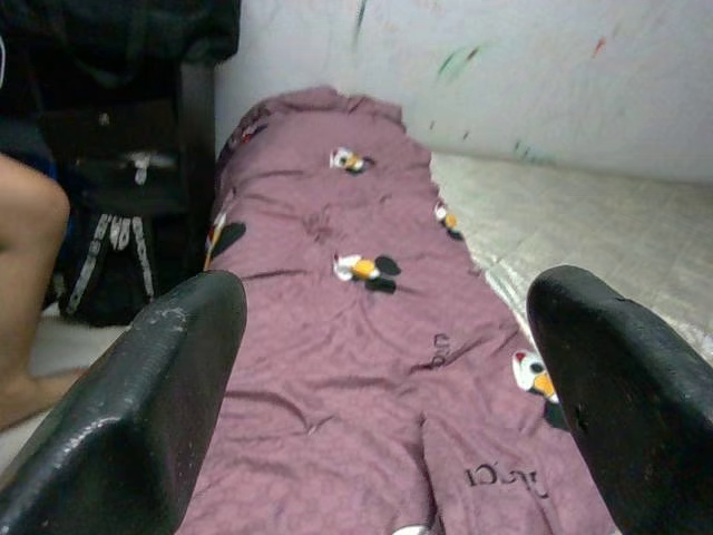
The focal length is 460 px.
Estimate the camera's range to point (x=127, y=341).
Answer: 2.6in
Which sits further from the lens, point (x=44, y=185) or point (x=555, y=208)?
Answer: point (x=555, y=208)
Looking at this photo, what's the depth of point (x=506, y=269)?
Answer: 36.0in
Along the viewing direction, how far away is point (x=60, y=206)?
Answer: 31.2in
